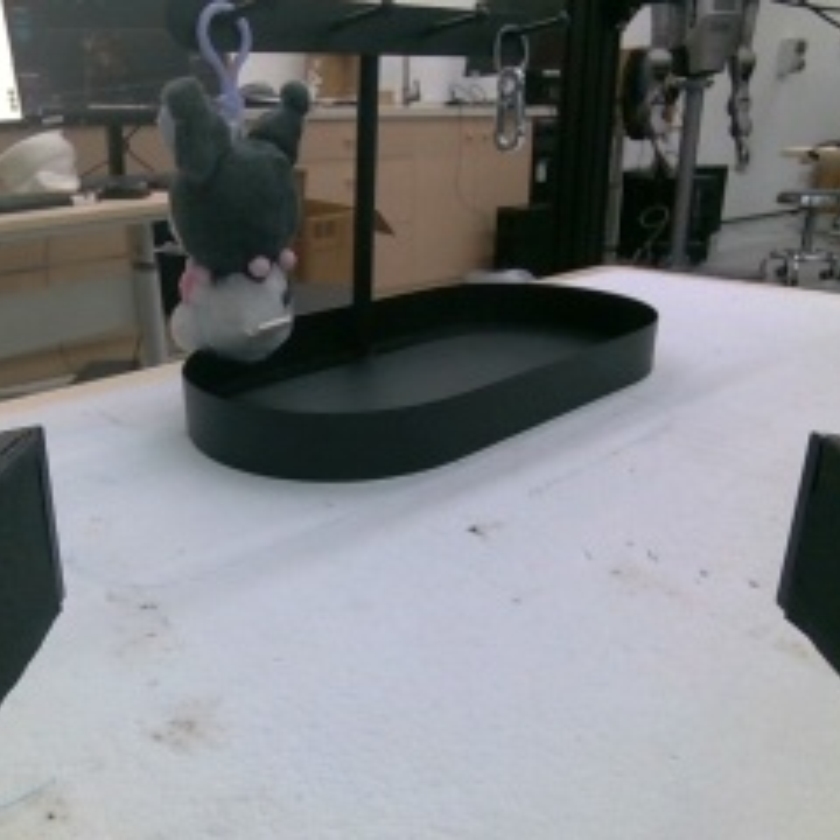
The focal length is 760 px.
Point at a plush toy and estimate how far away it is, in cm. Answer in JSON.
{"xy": [232, 194], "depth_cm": 33.4}
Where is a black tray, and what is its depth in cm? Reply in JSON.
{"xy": [411, 376], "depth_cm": 43.5}
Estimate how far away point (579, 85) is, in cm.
173.2
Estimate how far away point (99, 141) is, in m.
2.040
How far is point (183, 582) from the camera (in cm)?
24.5
